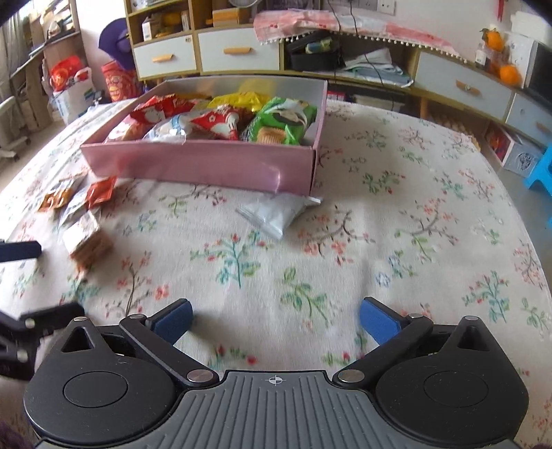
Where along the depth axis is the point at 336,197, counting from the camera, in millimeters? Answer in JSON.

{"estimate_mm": 211}

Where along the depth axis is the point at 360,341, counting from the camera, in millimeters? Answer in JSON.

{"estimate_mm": 134}

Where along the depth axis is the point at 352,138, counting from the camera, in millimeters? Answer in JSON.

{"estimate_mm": 276}

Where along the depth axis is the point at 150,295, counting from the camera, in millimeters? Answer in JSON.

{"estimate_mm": 153}

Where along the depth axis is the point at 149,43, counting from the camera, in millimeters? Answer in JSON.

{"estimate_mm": 847}

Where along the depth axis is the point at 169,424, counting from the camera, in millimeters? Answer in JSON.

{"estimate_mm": 39}

